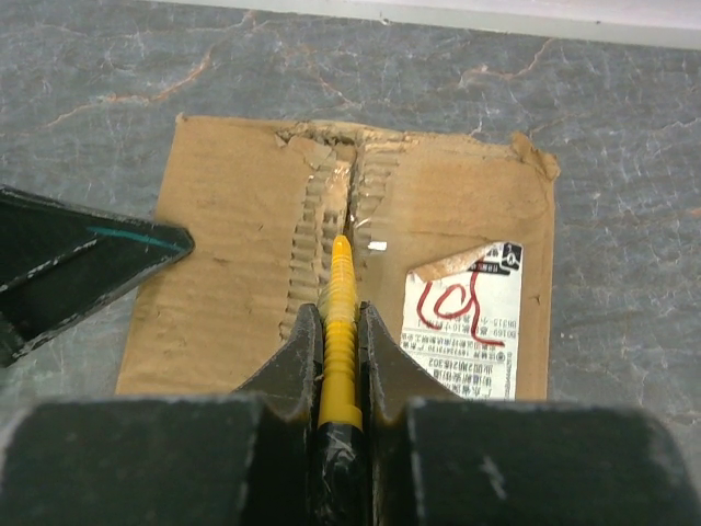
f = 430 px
[request] So how far away from us is the spot at pixel 667,329 in this picture? Tell me briefly.
[reply] That's 14.2 inches.
[request] Calculate the distance from the spot at pixel 686,169 to the spot at pixel 30,230. Tell me briefly.
[reply] I get 19.4 inches.
[request] depth of the spot at pixel 686,169
Tell me briefly.
[reply] Approximately 15.3 inches.
[request] which is nearer, the spot at pixel 289,115 or the spot at pixel 30,230
Tell me briefly.
[reply] Pretty sure it's the spot at pixel 30,230.
[request] From the spot at pixel 457,87, how far is the spot at pixel 248,104? Tell me briefly.
[reply] Somewhere around 8.1 inches.
